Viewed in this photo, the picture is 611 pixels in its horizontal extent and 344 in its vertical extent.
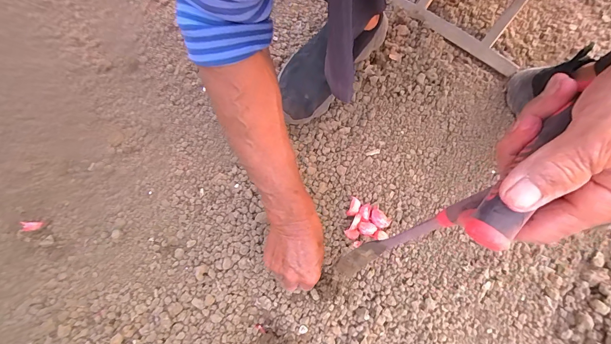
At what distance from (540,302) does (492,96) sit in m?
0.352

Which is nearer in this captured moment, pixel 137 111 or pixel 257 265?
pixel 257 265

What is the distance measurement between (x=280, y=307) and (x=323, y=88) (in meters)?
0.356

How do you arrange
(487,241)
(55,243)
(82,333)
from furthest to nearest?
(55,243) > (82,333) > (487,241)

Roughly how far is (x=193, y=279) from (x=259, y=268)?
10.9 cm

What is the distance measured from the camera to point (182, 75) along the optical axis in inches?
22.50

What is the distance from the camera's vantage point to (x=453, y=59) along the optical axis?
571 millimetres

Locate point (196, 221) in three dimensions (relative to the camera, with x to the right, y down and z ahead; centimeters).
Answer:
(-18.4, 8.3, 49.6)

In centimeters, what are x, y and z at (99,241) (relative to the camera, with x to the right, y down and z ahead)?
(-34.7, 11.8, 49.4)

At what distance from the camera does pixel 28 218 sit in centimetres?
50.7

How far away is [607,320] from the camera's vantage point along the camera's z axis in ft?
1.435

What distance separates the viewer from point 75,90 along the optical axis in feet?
1.818

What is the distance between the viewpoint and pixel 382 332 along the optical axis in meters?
0.450

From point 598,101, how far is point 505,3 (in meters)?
0.623

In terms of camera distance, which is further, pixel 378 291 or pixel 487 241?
pixel 378 291

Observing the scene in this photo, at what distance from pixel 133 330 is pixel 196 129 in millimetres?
340

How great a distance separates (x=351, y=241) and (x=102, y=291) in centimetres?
40.6

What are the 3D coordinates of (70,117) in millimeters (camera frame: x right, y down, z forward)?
(-431, -99, 538)

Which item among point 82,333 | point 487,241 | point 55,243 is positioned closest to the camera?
point 487,241

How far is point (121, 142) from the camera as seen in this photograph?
53.0 cm

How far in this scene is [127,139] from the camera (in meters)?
0.534

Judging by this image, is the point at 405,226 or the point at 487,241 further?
the point at 405,226

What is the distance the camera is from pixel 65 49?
57.4 centimetres
